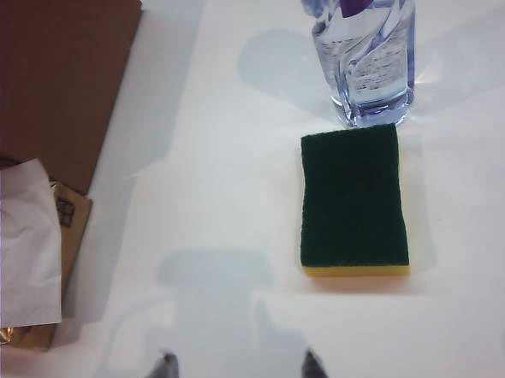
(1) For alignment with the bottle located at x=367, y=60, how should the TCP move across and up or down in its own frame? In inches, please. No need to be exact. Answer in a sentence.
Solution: Lining up the fingers on the bottle located at x=367, y=60 means moving them 2 inches right and 1 inch up.
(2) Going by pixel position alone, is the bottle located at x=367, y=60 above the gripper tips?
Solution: Yes.
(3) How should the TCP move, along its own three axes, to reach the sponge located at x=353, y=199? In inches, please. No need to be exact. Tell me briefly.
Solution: It's 2 inches right, 2 inches down and 7 inches forward.
